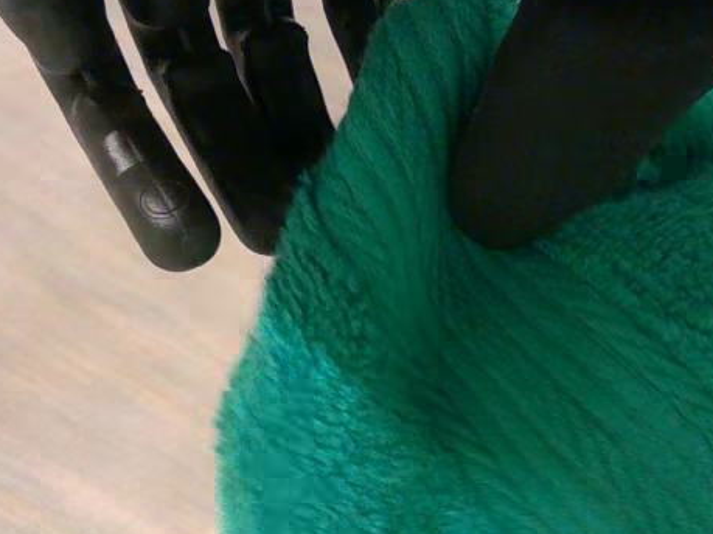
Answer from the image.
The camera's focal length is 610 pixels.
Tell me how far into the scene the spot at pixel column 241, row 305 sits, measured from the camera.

0.600 metres.

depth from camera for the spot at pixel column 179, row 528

0.604 metres.

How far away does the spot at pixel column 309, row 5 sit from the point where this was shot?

0.587 metres.

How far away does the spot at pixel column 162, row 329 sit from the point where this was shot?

0.578 metres.

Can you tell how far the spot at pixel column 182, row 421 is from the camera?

0.594 metres.

